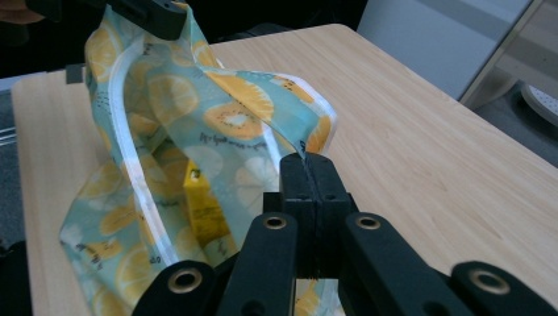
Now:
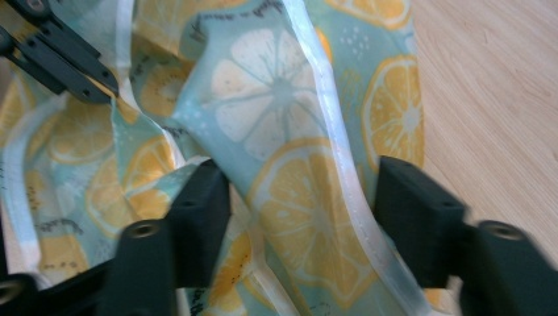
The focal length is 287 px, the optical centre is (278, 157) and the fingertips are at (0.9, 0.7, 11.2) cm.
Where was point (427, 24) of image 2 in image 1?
[346, 127]
